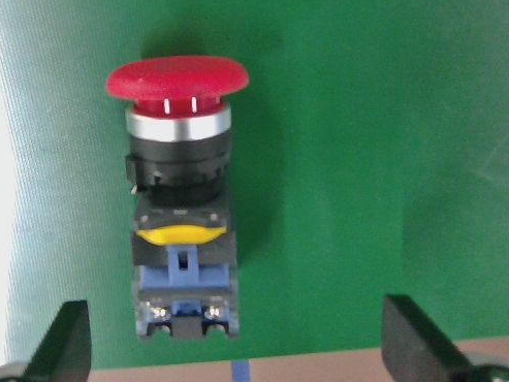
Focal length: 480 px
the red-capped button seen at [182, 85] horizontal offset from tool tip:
1.6 cm to the left
